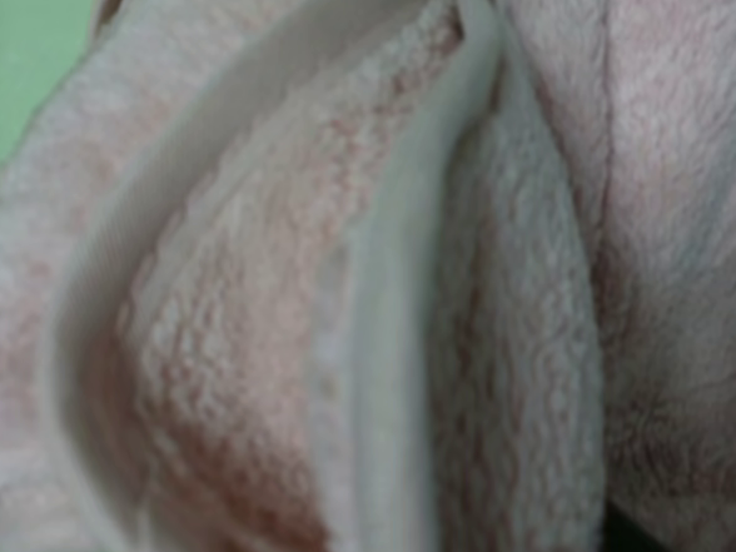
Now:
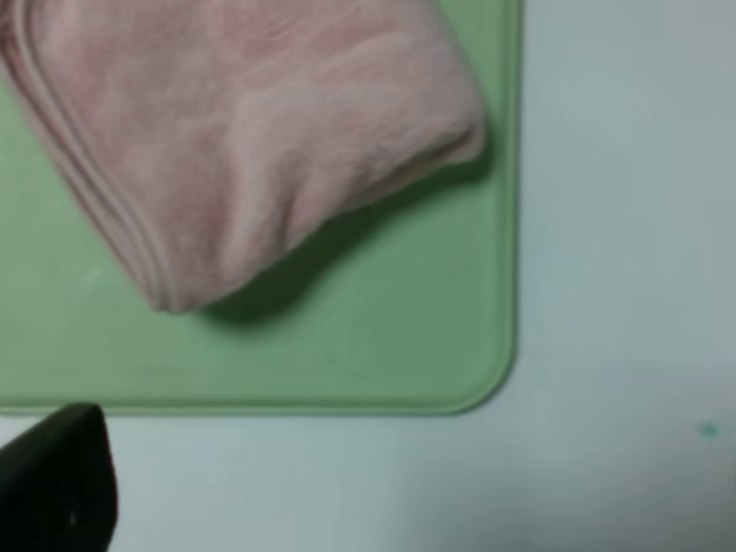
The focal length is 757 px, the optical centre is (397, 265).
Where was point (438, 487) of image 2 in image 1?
out of view
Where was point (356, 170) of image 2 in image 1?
out of view
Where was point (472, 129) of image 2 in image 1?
out of view
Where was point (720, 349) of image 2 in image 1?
out of view
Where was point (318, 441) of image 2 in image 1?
out of view
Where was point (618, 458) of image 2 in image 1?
out of view
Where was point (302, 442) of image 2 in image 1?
out of view
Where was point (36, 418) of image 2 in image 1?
out of view
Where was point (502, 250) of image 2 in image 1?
out of view
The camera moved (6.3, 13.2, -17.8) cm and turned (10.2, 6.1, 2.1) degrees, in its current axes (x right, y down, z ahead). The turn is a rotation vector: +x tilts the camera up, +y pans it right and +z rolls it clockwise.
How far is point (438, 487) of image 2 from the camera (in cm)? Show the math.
Match in image 1: out of view, so can't triangulate
Depth ≈ 35.8 cm
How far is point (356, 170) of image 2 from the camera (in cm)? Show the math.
Match in image 1: out of view, so can't triangulate
Depth ≈ 31.2 cm
